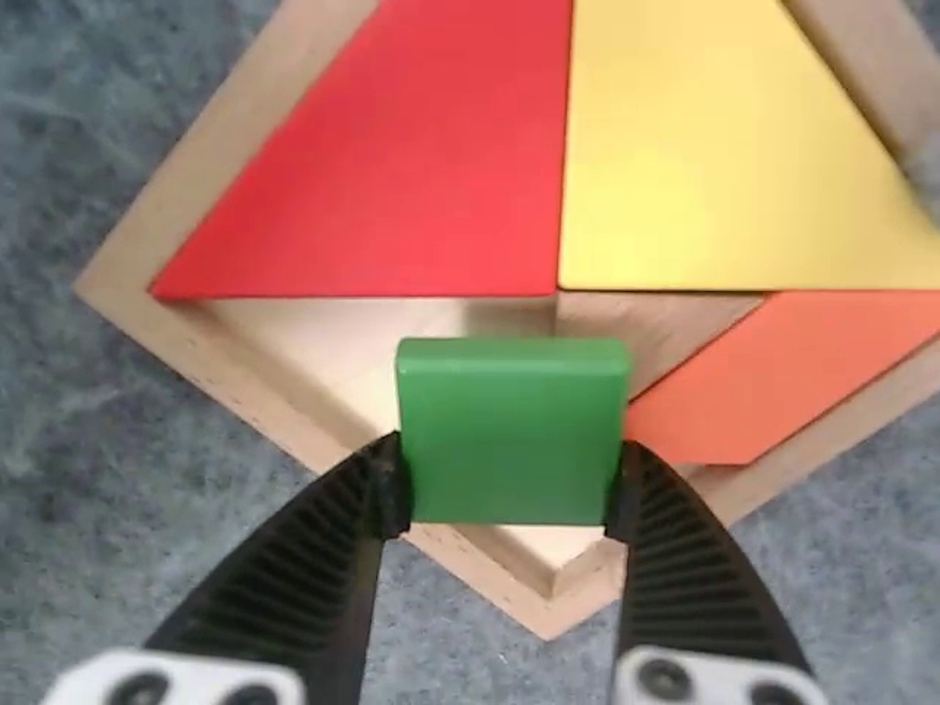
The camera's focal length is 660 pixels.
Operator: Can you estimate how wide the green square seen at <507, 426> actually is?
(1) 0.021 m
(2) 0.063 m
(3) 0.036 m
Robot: 3
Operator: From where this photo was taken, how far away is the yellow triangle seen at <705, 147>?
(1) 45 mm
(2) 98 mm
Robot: 2
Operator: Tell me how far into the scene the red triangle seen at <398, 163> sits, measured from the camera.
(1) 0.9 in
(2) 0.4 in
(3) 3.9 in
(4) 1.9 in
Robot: 3
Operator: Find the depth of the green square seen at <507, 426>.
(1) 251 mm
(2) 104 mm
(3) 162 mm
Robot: 2
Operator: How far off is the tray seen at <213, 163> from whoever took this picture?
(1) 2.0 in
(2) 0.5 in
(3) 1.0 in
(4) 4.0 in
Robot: 4
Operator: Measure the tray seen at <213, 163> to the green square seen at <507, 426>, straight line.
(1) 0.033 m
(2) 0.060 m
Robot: 2
